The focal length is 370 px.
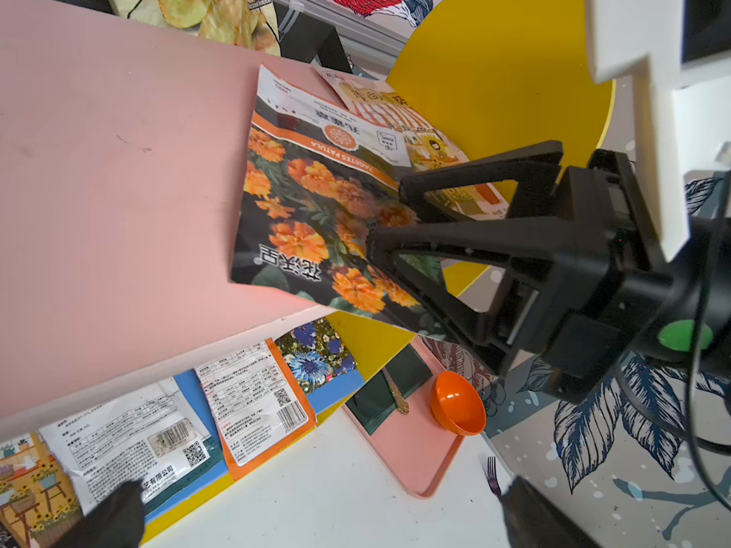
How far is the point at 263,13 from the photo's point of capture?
0.329m

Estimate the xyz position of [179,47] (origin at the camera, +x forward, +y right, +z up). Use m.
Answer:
(0.210, -0.110, 0.125)

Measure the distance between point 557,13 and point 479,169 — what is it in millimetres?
177

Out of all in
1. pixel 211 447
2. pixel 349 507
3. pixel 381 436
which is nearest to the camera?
pixel 211 447

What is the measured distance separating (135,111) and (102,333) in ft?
0.355

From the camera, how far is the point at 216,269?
0.416ft

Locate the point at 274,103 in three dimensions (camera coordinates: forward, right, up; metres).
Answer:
(0.219, -0.056, 0.095)

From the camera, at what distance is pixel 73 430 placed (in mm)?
270

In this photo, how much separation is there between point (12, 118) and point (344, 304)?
0.135 meters

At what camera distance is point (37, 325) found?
8.5cm

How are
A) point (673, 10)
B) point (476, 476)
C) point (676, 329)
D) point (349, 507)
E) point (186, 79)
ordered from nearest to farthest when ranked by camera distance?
point (673, 10)
point (676, 329)
point (186, 79)
point (349, 507)
point (476, 476)

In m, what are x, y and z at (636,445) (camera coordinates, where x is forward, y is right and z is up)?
(0.667, 0.448, -0.271)

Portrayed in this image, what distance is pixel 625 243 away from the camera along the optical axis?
14.3cm

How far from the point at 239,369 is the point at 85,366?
0.320 meters

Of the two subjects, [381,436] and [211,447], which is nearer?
[211,447]

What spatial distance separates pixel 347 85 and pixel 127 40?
17.0cm

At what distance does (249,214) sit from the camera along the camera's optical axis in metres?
0.151

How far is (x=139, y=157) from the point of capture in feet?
0.458

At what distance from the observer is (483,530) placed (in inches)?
24.42

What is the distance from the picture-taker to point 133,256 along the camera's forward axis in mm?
112

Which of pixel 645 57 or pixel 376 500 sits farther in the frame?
pixel 376 500

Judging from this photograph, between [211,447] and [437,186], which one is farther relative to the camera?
[211,447]
